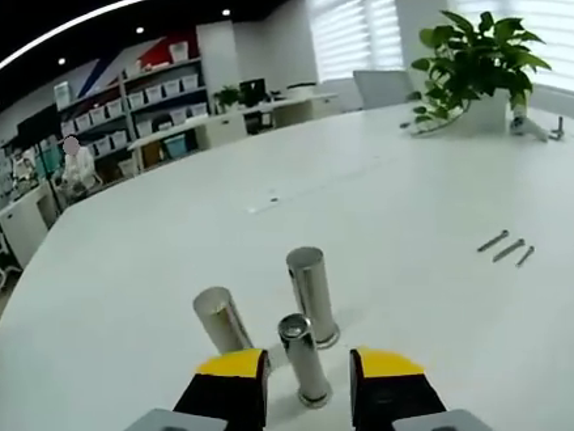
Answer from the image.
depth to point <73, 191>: 288.4 centimeters
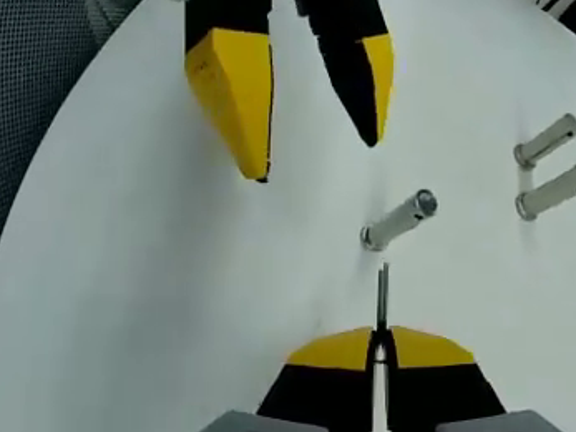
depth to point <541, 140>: 23.0 centimeters
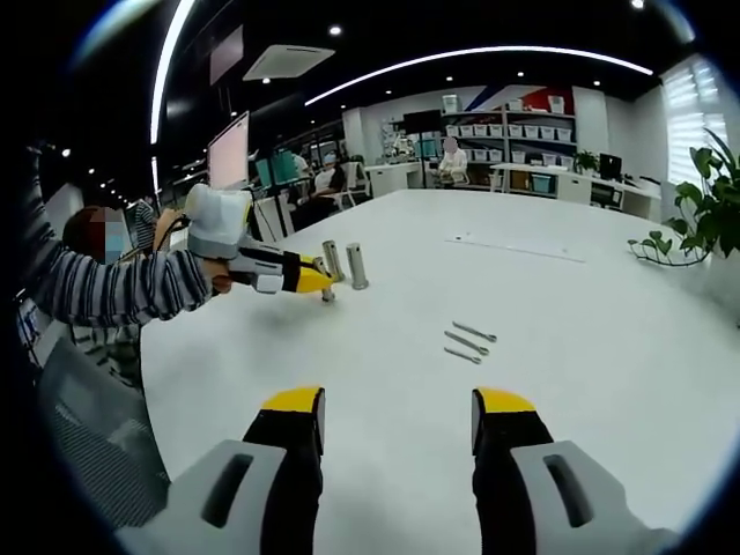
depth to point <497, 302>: 28.0 centimeters
